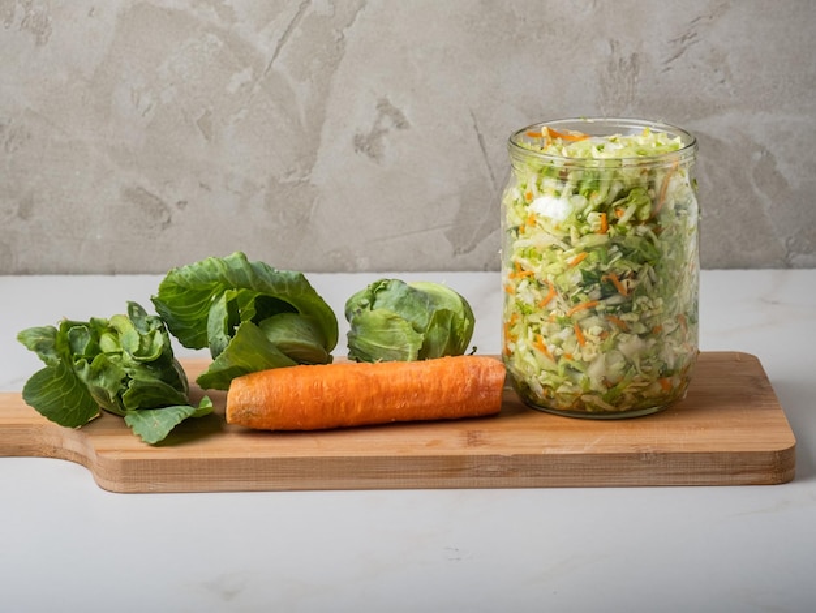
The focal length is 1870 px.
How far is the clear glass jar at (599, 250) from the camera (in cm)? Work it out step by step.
Edge pixels: (599, 118), (599, 418)
Actual span ≈ 14.1 cm
Apparent span = 418 − 118 = 300 px
Distance = focal length × actual span / apparent span = 1870 × 14.1 / 300 = 87.9 cm
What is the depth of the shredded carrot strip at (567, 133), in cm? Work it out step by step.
Edge pixels: (542, 129), (588, 137)
Actual span ≈ 2.3 cm
Apparent span = √((588 − 542)² + (137 − 129)²) = 47 px
Distance = focal length × actual span / apparent span = 1870 × 2.3 / 47 = 91.5 cm
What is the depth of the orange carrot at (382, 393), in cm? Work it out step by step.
Edge pixels: (226, 405), (505, 382)
Actual span ≈ 13.4 cm
Apparent span = √((505 − 226)² + (405 − 382)²) = 280 px
Distance = focal length × actual span / apparent span = 1870 × 13.4 / 280 = 89.5 cm
